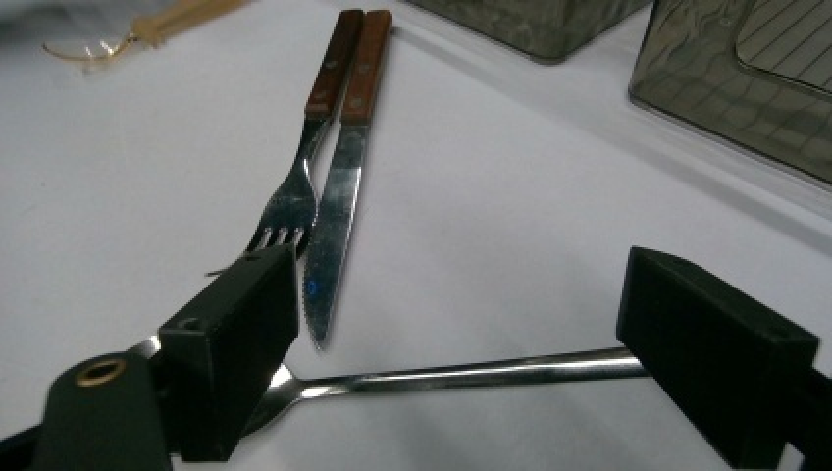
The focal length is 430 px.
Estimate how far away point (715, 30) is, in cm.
15.5
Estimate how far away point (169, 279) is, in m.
0.159
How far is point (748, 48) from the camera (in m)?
0.150
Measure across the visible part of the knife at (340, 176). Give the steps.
Physical size ≈ 1.5 cm
Edge pixels: (327, 173), (360, 181)
Size in the image = √((360 − 327)² + (181 − 173)²) = 34 px
